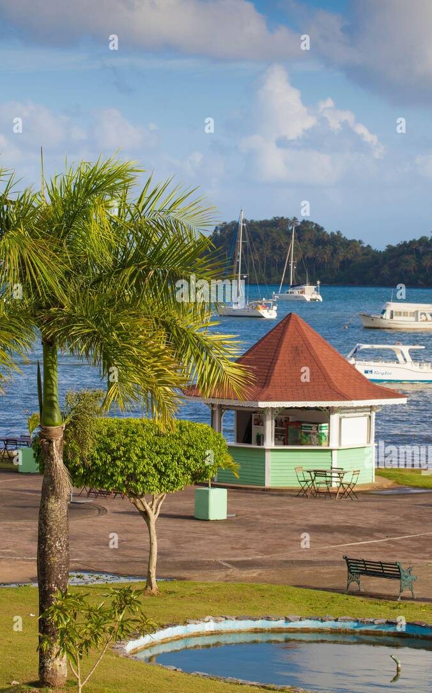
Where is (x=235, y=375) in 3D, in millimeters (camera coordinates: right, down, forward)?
(267, 393, 14226)

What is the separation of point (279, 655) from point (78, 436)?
197 inches

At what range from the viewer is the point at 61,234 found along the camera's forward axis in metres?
13.6

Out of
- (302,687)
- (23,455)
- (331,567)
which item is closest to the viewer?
(302,687)

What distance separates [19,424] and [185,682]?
5817cm

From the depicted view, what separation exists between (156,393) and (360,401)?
22069 millimetres

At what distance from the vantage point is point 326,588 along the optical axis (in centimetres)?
2147

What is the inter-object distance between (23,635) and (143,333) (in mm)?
6735

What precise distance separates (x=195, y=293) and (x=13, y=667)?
20.1ft

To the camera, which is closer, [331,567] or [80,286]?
[80,286]

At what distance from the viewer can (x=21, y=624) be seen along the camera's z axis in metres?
17.9

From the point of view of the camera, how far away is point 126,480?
19023 millimetres

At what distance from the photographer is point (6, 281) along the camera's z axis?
43.1 ft

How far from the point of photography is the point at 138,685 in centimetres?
1446

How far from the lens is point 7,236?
41.7ft

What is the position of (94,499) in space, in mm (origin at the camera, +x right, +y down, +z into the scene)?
(-3676, 4628, 31442)

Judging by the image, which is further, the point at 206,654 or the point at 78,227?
the point at 206,654

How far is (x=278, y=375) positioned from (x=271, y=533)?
9248 mm

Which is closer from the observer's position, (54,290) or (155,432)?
(54,290)

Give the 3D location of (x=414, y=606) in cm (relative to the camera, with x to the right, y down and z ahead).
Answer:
(381, 499, 2007)

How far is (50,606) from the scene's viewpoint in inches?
522

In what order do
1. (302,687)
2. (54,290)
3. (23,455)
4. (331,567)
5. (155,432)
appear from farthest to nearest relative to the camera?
(23,455), (331,567), (155,432), (302,687), (54,290)

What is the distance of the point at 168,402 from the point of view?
1346cm
